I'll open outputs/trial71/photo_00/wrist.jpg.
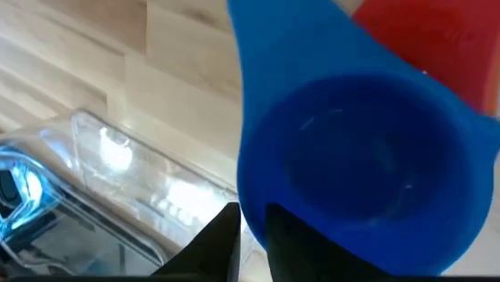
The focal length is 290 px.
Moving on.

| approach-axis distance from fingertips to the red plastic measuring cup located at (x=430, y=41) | 1.8in. |
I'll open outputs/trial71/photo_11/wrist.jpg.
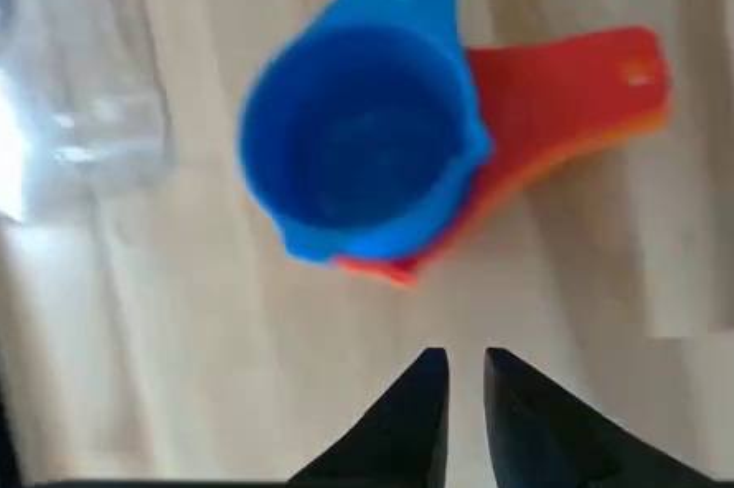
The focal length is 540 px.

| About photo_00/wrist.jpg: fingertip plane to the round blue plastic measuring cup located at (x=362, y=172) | 1.0in. |
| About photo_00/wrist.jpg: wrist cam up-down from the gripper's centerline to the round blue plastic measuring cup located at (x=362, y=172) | 0.3in up. |
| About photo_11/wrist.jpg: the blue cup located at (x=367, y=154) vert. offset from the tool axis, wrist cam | 1.3in up. |
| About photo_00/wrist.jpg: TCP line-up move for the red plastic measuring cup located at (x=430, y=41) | 3.2in to the right, 2.5in up. |
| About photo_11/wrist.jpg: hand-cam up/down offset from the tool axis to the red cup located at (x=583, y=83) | 2.2in up. |
